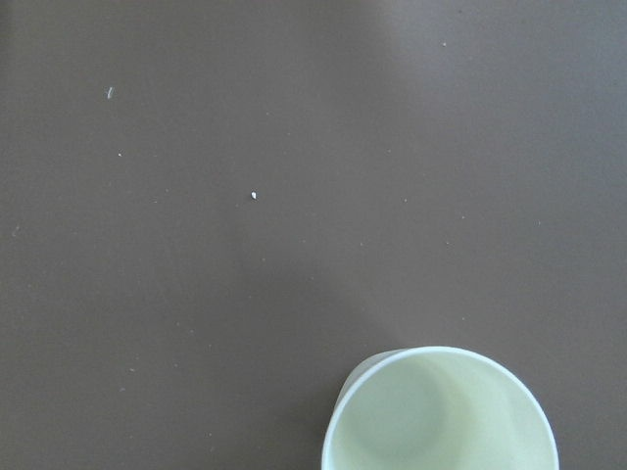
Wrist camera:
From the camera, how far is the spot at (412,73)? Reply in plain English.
The depth is 26 centimetres.
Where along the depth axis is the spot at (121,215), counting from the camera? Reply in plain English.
It's roughly 24 centimetres from the lens.
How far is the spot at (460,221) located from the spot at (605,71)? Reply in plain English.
Approximately 12 centimetres.
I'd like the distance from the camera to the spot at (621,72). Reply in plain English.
The spot at (621,72) sits about 26 centimetres away.
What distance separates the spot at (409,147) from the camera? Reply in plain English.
About 25 centimetres from the camera.
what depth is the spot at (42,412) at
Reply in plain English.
The depth is 23 centimetres.
